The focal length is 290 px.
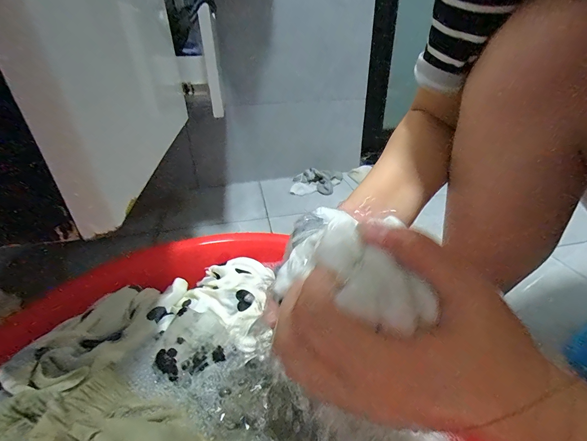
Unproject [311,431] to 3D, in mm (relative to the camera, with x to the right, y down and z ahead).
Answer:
(16, 184, 250)

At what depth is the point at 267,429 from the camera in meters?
0.255

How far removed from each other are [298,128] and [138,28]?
0.511 m

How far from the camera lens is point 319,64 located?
872 millimetres

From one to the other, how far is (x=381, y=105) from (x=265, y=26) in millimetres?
507

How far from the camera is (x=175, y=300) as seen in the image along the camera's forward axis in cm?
37.2

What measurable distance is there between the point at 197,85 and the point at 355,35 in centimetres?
54.6

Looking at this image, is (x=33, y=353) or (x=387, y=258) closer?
(x=387, y=258)

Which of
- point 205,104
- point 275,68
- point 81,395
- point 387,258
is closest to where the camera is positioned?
point 387,258

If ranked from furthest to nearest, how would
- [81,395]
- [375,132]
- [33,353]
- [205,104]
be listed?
[375,132] → [205,104] → [33,353] → [81,395]

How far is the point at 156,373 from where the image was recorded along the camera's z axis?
28.9cm

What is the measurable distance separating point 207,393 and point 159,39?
783mm

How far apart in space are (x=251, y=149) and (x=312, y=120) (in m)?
0.229

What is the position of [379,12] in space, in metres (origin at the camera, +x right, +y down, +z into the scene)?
(0.250, -0.605, 0.835)

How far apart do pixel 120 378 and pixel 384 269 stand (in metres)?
0.286

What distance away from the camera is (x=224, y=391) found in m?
0.282

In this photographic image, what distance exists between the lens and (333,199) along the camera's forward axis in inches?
35.54

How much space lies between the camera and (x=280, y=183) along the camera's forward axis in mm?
1002

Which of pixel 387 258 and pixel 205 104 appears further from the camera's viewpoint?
pixel 205 104

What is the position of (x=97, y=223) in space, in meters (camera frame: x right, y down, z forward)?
(-0.467, 0.007, 0.682)

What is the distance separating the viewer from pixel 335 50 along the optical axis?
0.861m

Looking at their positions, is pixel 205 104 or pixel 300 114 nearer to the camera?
pixel 205 104

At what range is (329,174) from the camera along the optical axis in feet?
3.239
